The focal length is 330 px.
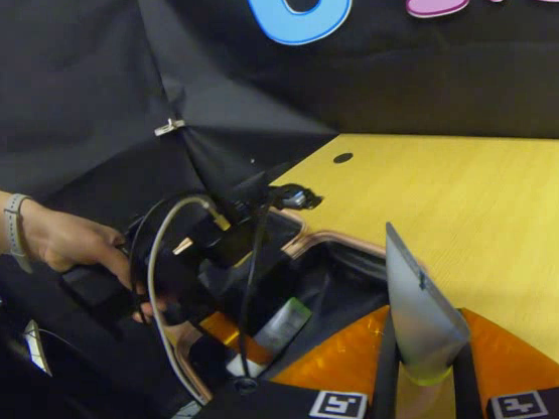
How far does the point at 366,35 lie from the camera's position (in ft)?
1.757

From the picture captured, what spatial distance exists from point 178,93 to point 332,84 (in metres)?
0.553

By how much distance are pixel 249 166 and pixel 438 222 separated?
738 millimetres

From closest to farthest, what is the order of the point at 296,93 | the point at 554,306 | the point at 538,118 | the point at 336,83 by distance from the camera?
the point at 554,306 < the point at 538,118 < the point at 336,83 < the point at 296,93

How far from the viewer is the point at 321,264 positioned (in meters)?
0.486

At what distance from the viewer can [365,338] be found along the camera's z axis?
11.4 cm

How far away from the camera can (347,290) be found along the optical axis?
1.406 feet

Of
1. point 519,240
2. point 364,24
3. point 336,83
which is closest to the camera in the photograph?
point 519,240

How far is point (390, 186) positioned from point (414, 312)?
53.7 centimetres

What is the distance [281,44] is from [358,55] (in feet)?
0.704

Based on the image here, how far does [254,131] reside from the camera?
3.265ft

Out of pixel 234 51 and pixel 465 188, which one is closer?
pixel 465 188

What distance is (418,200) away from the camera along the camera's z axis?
518mm

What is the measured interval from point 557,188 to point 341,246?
1.136 ft

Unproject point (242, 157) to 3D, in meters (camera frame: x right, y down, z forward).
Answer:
(-0.130, -0.186, 1.061)

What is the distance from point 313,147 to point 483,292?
0.759 metres

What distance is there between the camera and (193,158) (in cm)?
111.1

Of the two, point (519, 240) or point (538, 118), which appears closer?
point (519, 240)

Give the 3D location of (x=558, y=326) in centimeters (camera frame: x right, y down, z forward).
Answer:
(25.3, 15.1, 21.0)

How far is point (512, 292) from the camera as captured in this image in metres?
0.280

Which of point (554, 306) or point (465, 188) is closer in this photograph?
point (554, 306)

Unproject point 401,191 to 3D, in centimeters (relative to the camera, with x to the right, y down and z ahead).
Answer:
(22.6, -3.6, 56.4)

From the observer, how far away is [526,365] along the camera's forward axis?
0.072 metres
